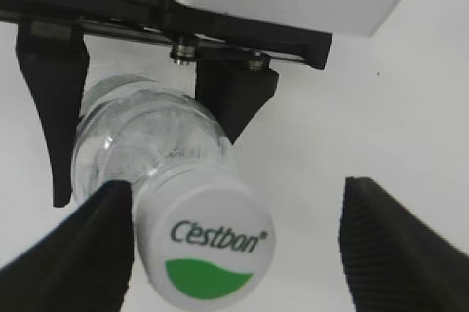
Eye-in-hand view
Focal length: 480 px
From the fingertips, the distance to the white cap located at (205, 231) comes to 1.7cm.
